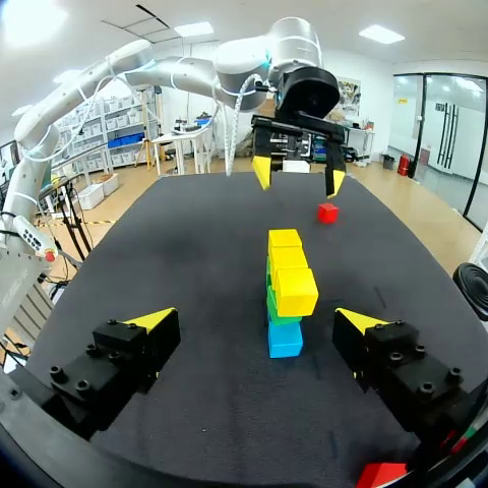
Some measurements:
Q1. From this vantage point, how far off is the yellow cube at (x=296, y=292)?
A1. 16.1 centimetres

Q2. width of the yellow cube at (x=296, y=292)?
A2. 3.3 centimetres

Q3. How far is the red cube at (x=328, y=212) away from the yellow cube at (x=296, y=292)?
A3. 29.1 centimetres

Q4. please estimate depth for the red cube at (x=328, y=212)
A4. 41.7 centimetres

